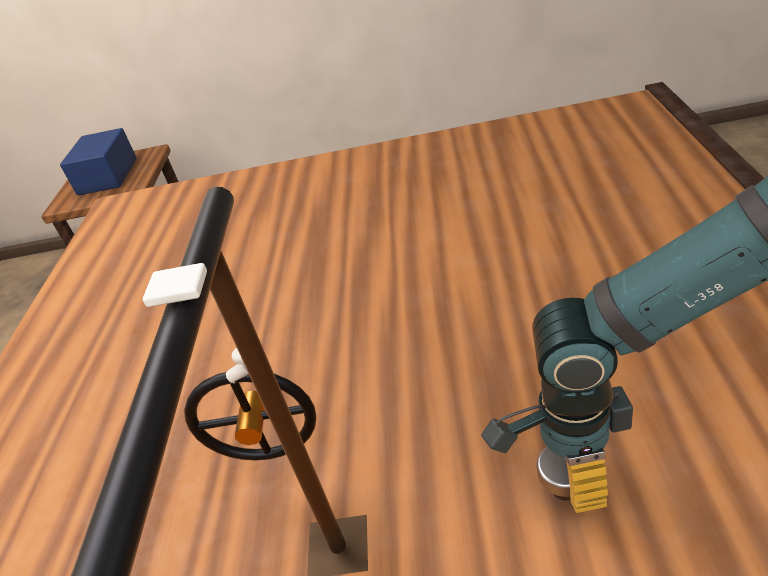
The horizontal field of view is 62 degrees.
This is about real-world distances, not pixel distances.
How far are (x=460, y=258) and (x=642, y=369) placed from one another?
378 millimetres

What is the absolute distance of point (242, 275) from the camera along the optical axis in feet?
4.00

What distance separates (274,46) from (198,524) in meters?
2.30

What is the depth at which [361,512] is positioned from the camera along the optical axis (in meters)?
0.77

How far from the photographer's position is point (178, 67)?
2723 millimetres

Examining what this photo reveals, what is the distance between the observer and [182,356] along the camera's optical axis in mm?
381

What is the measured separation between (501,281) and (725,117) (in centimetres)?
240.7

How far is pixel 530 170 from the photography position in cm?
131.6

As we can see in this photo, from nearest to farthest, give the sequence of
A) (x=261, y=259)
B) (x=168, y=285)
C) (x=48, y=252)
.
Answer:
(x=168, y=285)
(x=261, y=259)
(x=48, y=252)

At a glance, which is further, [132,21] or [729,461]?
[132,21]

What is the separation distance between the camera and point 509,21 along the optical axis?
104.84 inches

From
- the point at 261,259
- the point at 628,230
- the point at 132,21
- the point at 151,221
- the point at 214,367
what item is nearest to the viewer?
the point at 214,367

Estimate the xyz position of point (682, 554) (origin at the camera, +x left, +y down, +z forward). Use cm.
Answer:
(-30.8, 27.5, 66.4)

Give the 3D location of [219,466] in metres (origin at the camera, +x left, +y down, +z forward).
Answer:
(0.223, 0.242, 0.870)

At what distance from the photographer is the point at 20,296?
290.9 cm

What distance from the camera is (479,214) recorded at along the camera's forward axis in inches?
48.27

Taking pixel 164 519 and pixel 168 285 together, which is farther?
pixel 164 519

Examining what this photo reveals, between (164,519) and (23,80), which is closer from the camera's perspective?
(164,519)

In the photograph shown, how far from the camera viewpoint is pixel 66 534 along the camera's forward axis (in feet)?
2.73

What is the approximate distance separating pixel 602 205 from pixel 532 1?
1.78 meters

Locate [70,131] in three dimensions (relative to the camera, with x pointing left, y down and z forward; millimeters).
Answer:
(1405, -701, 2877)

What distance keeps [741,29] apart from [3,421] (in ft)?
9.90

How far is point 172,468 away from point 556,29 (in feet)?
8.08
